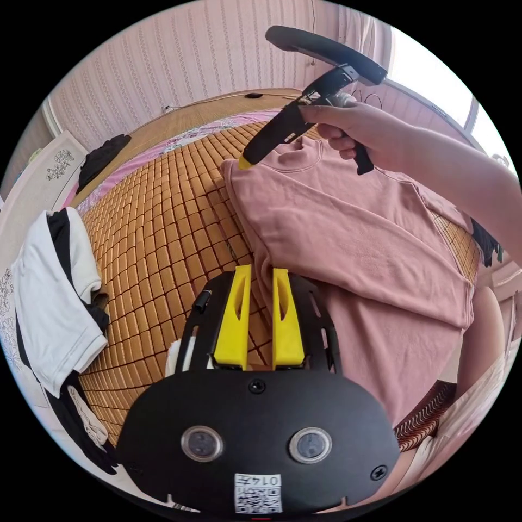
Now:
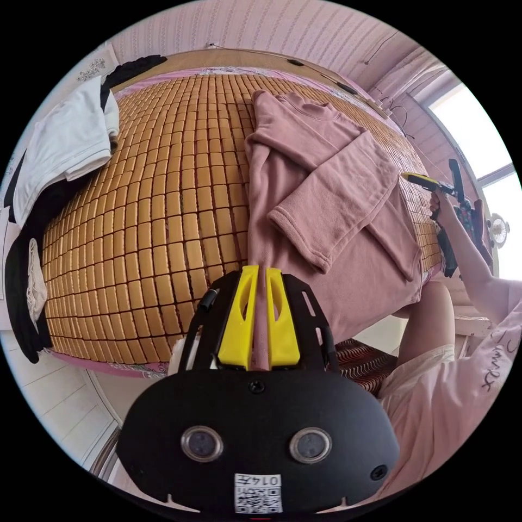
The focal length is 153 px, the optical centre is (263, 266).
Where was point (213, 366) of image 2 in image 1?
on the gripper
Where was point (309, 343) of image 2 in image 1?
on the gripper
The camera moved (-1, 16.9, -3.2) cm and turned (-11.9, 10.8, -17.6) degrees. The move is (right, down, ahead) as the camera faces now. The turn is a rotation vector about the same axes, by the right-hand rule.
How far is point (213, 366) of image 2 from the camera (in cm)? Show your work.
Match in image 1: it moves with the camera, so can't triangulate
Estimated depth ~ 5.7 cm
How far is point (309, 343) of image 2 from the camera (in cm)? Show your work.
Match in image 1: it moves with the camera, so can't triangulate
Estimated depth ~ 6.6 cm
